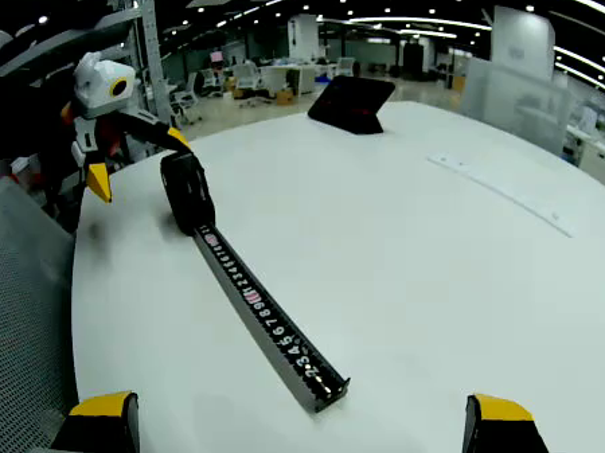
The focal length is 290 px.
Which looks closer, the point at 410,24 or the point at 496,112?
the point at 496,112

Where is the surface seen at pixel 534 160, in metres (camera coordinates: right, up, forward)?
(0.549, 0.175, 0.501)

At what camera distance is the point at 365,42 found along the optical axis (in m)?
5.25

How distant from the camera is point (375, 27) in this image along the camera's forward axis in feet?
16.75

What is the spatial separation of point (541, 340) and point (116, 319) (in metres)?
0.37

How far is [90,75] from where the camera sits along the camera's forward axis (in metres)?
0.24

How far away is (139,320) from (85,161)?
20.0 cm

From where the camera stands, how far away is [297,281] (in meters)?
0.24

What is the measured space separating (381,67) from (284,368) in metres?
6.46

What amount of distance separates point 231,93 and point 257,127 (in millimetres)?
4805

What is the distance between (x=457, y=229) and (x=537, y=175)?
35.5cm

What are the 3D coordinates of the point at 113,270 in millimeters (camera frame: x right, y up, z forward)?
(-211, -44, 265)

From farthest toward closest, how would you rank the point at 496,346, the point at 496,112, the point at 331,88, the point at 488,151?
the point at 496,112
the point at 331,88
the point at 488,151
the point at 496,346

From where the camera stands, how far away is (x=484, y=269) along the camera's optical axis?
233mm

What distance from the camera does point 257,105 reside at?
4.21 m

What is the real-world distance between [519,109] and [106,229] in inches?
50.73

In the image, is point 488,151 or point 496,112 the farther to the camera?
point 496,112

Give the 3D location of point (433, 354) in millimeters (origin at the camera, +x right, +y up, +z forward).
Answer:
(93, -88, 170)

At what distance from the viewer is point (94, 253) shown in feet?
0.97

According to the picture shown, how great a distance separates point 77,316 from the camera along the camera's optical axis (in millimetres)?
210

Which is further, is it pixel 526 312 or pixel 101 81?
pixel 101 81

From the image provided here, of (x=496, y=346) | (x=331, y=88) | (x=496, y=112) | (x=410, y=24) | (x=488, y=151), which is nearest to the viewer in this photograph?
(x=496, y=346)

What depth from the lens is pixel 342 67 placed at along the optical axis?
468.3 centimetres
